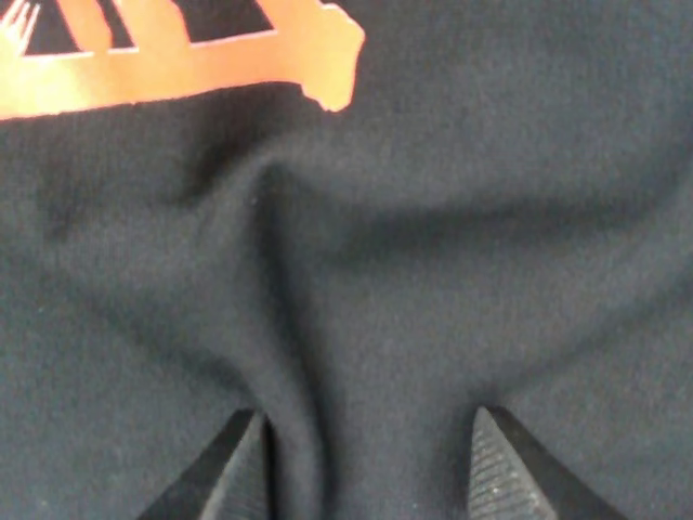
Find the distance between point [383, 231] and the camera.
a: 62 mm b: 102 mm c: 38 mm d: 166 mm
b: 102 mm
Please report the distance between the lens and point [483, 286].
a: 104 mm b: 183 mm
a: 104 mm
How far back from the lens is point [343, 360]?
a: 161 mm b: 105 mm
b: 105 mm
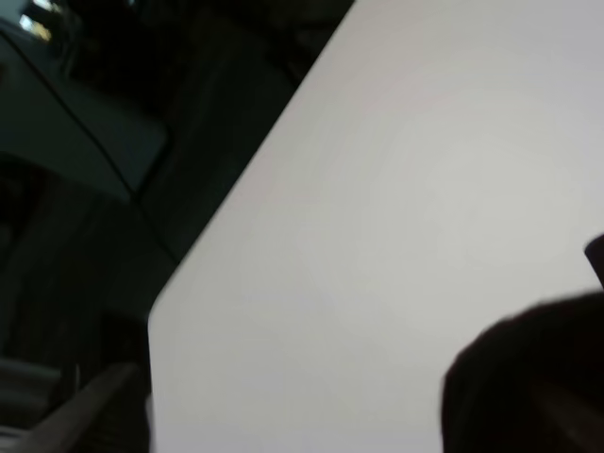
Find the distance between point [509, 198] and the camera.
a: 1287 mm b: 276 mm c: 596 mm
b: 276 mm
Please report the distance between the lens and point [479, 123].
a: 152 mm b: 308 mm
b: 308 mm
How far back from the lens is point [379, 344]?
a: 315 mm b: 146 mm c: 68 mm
a: 315 mm
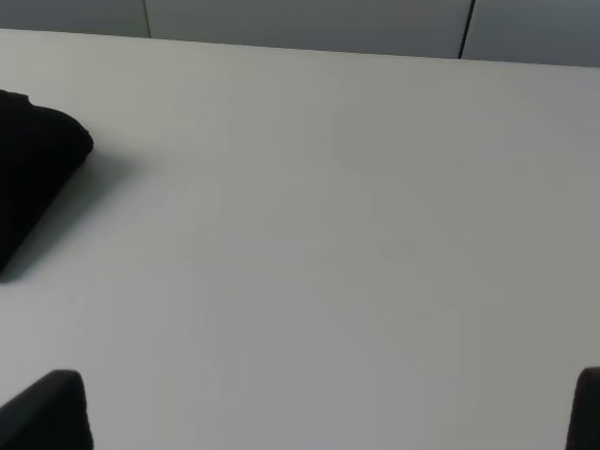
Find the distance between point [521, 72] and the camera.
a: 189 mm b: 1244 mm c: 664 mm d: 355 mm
c: 664 mm
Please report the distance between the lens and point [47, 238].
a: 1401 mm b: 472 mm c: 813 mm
b: 472 mm
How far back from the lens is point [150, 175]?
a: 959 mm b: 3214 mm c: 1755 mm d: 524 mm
d: 524 mm
